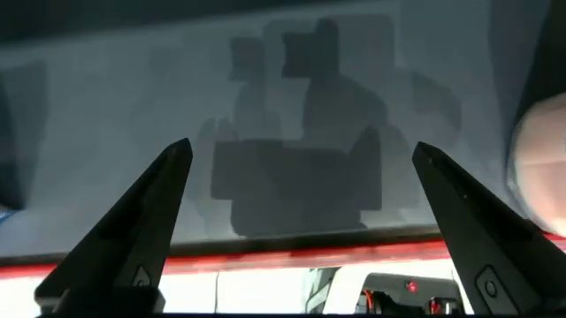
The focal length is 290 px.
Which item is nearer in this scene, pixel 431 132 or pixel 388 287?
pixel 431 132

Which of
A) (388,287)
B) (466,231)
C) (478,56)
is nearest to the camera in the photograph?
(466,231)

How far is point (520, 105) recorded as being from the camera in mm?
162

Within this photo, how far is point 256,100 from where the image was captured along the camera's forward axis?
0.171 meters

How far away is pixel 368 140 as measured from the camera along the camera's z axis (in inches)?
6.54

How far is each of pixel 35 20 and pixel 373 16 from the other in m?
0.213

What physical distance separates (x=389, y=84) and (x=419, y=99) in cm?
1.9

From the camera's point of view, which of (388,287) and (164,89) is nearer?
(164,89)

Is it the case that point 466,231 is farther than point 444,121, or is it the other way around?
point 444,121

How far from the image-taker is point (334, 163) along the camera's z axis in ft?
0.547

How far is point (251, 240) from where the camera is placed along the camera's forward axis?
168 mm

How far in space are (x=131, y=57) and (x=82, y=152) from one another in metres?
0.066

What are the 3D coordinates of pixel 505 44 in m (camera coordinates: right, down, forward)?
(0.125, -0.069, 0.163)

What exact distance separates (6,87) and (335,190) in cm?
21.9

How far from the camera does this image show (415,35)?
16.6 centimetres

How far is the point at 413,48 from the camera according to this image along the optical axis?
166mm

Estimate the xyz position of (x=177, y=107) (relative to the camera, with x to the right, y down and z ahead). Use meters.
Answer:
(-0.065, -0.035, 0.174)

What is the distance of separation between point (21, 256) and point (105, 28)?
0.151m

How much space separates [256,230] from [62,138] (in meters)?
0.136

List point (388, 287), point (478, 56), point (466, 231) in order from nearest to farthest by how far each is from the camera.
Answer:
point (466, 231) < point (478, 56) < point (388, 287)

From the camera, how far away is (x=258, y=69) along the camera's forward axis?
172 mm

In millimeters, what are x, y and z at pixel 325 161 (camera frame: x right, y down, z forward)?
(23, -3, 167)

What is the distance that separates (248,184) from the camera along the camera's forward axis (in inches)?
6.65
